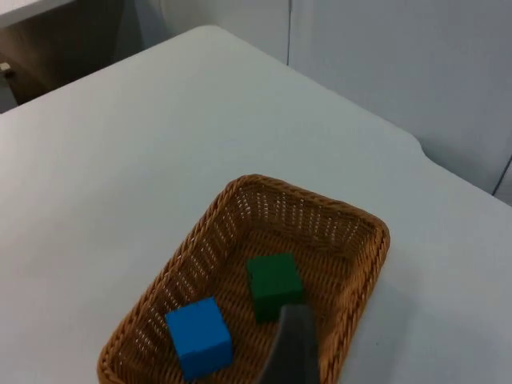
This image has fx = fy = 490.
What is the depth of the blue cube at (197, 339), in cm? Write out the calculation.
Real size ≈ 5.1 cm
Edges: (174, 347), (228, 329)
Size in pixels = √((228 − 174)² + (347 − 329)²) = 57 px
Distance from the camera = focal length × real size / size in pixels = 490 × 5.1 / 57 = 43.8 cm
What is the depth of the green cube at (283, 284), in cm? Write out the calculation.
Real size ≈ 5.2 cm
Edges: (251, 291), (302, 281)
Size in pixels = √((302 − 251)² + (291 − 281)²) = 52 px
Distance from the camera = focal length × real size / size in pixels = 490 × 5.2 / 52 = 49.0 cm
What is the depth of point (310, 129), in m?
0.753
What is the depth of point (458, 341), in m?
0.514
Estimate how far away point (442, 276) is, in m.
0.569
